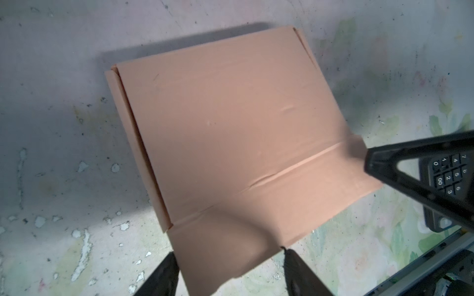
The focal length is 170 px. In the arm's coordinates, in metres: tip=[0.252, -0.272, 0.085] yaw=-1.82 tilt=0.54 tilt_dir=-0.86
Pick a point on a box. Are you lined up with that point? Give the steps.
Box: at (249, 154)
Where the gripper would land: (207, 210)
Offset right in the picture ~ 0.019 m
Offset up in the picture ~ 0.052 m
Picture right, in the arm's axes = (cos(yaw), sin(yaw)) = (cos(-1.82), sin(-1.82)) = (-0.247, -0.969)
Picture up, in the arm's axes = (-sin(yaw), cos(yaw)) = (0.969, -0.247)
Move = offset right * picture right + offset up * picture up = 0.019 * (-0.247, -0.969) + 0.052 * (0.969, -0.247) = (0.046, -0.031) m
Goal = tip + move = (0.252, -0.272) + (0.046, -0.031) = (0.298, -0.303) m
Distance to move = sqrt(0.046**2 + (-0.031)**2) = 0.055 m
Lined up (within 0.02 m)? 0.055 >= 0.02, so no
